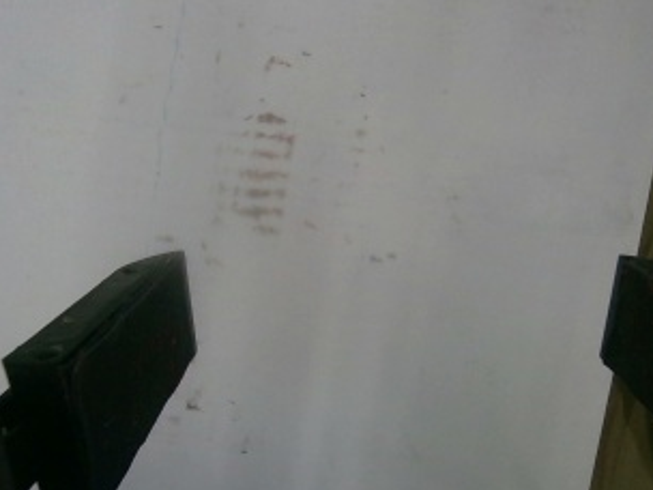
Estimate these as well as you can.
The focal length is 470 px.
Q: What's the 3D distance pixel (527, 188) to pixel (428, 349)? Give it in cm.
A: Measured point to point, pixel (527, 188) and pixel (428, 349) are 11.4 cm apart.
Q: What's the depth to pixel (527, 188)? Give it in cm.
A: The depth of pixel (527, 188) is 27.5 cm.
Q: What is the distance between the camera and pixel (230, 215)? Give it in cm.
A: In this image, the depth of pixel (230, 215) is roughly 27.5 cm.
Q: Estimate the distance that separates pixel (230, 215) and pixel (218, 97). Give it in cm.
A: The straight-line distance between pixel (230, 215) and pixel (218, 97) is 6.8 cm.
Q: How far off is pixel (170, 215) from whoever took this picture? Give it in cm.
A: Pixel (170, 215) has a depth from the camera of 27.5 cm.
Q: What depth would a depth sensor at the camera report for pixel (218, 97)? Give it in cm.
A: In camera coordinates, pixel (218, 97) has a depth of 27.2 cm.
